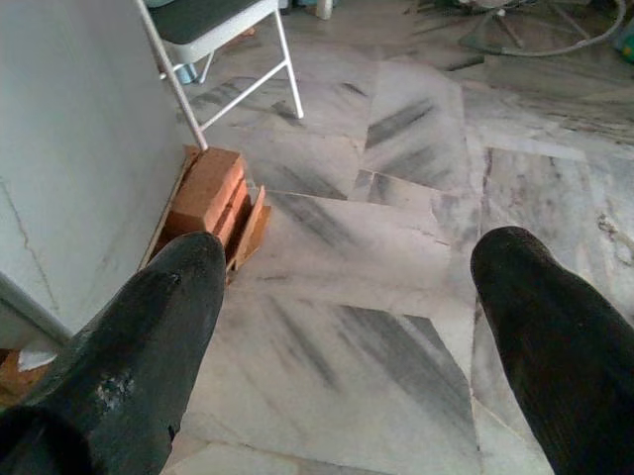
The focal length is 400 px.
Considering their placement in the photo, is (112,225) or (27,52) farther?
(112,225)

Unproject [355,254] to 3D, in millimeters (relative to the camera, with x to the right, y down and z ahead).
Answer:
(93, 55, 963)

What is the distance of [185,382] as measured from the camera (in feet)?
0.25

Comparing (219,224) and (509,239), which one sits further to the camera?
(219,224)

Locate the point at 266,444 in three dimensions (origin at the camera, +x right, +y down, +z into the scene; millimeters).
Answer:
(-88, 380, 710)

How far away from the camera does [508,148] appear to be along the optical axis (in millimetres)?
1223

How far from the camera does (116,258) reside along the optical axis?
59.7 centimetres

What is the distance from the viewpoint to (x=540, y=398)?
0.07 m

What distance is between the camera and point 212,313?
0.09 m

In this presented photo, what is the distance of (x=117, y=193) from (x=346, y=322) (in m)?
0.51

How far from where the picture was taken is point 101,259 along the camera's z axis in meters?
0.56

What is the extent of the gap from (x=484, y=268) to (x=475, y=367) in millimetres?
813

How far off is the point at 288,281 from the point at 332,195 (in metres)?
0.29

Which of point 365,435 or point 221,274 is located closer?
point 221,274

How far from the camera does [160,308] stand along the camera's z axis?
0.220 feet

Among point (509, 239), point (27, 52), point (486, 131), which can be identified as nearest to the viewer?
point (509, 239)

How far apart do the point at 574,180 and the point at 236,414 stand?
1.09 m

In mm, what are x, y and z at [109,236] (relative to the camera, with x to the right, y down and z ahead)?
(-298, 6, 575)

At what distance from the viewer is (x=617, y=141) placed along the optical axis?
1.27 m

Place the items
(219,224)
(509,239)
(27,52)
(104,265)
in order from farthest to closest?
(219,224), (104,265), (27,52), (509,239)

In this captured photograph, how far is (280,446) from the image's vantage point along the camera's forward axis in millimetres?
708

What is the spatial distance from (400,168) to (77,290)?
87.8 centimetres

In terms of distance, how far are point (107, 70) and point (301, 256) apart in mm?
556
